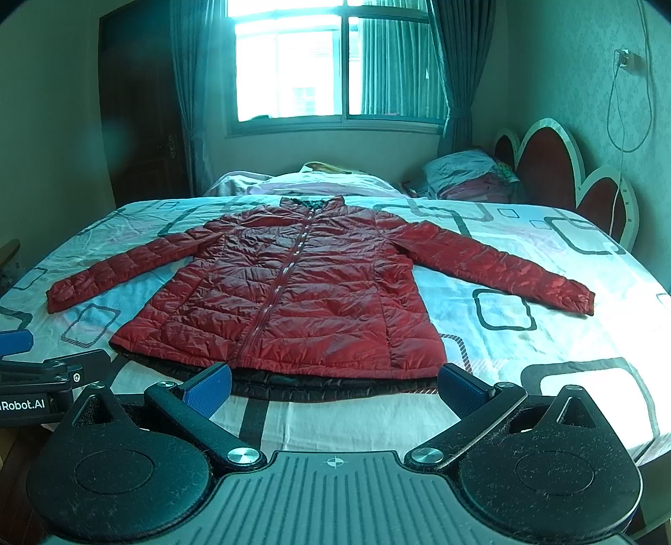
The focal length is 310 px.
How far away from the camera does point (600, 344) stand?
0.371 m

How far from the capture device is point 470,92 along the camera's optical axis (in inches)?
65.95

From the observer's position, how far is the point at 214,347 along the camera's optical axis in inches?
14.58

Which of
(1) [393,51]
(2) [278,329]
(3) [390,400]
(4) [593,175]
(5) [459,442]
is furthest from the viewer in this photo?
(1) [393,51]

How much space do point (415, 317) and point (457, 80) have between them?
77.67 inches

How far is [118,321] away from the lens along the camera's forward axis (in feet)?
1.408

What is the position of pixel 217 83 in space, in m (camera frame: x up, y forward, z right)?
(1.429, 1.702, -0.846)

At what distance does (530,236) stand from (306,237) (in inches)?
22.16

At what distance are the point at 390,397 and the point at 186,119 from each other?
218.7 cm

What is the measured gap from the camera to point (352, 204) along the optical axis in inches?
34.16

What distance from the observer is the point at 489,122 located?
179.1 centimetres

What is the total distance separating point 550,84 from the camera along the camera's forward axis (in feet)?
3.840

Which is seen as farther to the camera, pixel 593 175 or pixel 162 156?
pixel 162 156

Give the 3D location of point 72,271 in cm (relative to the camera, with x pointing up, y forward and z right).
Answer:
(4.7, 55.2, -64.6)

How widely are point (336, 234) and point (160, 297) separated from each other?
38.3 centimetres

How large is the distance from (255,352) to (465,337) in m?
0.282

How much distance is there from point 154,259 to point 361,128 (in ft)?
5.894

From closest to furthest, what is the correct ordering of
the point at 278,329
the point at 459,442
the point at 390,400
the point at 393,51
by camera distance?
the point at 459,442 → the point at 390,400 → the point at 278,329 → the point at 393,51

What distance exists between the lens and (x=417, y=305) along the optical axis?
1.525 ft

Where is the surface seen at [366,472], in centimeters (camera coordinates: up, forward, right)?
(-3.6, 5.4, 0.5)

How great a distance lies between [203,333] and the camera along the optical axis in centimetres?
39.1

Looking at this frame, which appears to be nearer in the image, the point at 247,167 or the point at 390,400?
the point at 390,400

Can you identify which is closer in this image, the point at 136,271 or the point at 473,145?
the point at 136,271
